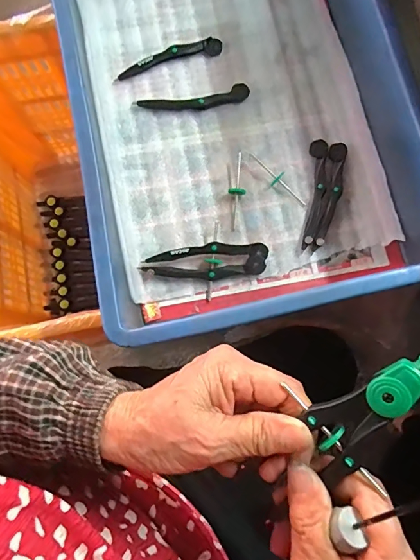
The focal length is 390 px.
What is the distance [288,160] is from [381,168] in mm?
91

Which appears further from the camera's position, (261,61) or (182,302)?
(261,61)

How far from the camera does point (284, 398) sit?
218 mm

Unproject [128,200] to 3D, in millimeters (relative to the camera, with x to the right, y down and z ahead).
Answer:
(-79, -77, 383)

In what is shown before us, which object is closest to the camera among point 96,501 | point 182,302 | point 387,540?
point 387,540

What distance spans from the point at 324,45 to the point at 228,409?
1.291 ft

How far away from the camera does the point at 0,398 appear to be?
0.225 meters

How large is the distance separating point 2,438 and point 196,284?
19.6 cm

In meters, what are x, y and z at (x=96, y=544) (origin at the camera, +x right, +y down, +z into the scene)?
(-0.063, 0.147, 0.219)

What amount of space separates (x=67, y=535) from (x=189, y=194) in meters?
0.286

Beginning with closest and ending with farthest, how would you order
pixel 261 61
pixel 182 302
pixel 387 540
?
pixel 387 540 < pixel 182 302 < pixel 261 61

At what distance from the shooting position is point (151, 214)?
1.252ft

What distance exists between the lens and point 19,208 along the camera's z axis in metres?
0.594

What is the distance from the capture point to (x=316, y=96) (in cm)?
40.9

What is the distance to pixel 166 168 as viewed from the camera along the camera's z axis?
1.283 feet

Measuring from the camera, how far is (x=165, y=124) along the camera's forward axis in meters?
0.400

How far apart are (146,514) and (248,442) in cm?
13.6

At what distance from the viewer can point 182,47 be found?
0.411 m

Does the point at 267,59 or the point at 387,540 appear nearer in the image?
the point at 387,540

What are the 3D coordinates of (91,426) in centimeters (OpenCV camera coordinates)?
(-6.6, 8.1, 21.8)

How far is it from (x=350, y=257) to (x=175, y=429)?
0.250 meters

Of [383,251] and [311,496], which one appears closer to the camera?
[311,496]

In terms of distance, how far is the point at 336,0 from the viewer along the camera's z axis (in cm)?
41.1
